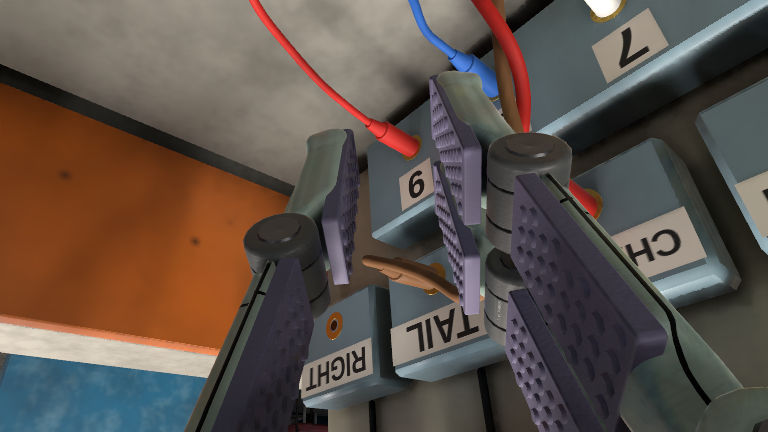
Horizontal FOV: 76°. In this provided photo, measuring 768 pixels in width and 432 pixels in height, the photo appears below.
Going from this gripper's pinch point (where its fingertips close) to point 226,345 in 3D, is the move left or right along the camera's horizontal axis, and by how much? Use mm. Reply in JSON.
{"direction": "left", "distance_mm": 29}

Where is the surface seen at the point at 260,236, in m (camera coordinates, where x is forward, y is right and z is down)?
(0.095, -0.024, 0.004)

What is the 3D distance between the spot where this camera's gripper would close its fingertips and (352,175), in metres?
0.01

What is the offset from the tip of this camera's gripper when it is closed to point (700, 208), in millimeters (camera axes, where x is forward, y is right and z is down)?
(51, 114, 6)

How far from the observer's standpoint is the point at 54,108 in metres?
0.31

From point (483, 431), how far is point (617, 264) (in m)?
0.20

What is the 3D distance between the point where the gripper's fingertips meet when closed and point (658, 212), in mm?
108

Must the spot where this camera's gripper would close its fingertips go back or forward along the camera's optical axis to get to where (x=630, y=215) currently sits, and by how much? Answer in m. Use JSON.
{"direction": "forward", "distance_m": 0.055}

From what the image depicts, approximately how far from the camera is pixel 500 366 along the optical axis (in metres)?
0.24

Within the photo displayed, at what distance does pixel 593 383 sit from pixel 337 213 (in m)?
0.06

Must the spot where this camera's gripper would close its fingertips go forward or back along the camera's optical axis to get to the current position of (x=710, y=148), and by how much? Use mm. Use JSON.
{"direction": "forward", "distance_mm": 44}

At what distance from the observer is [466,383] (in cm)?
25.3

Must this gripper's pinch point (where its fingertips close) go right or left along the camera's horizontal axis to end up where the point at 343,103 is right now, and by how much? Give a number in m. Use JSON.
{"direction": "left", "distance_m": 0.025}

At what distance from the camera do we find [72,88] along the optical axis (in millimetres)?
303

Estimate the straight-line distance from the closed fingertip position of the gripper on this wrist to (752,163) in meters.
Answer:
0.12

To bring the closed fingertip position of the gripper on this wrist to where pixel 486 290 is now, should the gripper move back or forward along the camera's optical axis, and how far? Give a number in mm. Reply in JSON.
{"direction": "back", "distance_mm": 24}

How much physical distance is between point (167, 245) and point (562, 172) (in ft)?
0.97

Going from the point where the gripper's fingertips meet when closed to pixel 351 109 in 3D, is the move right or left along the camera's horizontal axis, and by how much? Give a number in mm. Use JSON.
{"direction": "left", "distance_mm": 21}

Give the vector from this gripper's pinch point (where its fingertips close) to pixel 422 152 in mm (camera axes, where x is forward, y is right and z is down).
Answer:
(163, 20, -29)

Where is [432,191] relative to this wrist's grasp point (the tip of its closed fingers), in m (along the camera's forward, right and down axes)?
(0.144, 0.024, -0.004)
